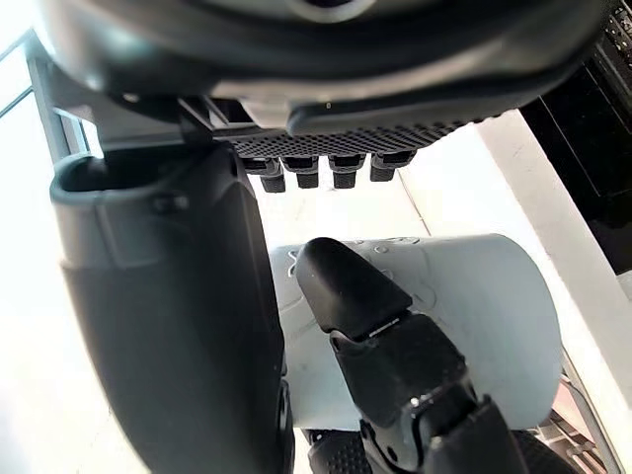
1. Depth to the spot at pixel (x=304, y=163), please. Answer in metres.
around 0.116 m
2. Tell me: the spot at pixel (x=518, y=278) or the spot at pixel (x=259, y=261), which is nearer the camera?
the spot at pixel (x=259, y=261)
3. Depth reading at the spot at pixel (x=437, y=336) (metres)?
around 0.066 m
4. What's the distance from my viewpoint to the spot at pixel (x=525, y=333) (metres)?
around 0.100 m
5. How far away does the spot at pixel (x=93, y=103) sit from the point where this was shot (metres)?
around 0.045 m
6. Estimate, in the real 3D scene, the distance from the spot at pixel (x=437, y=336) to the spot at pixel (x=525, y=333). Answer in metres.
around 0.056 m
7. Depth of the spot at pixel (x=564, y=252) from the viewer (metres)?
around 0.260 m
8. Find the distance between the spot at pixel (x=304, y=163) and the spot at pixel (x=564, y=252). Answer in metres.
around 0.264 m
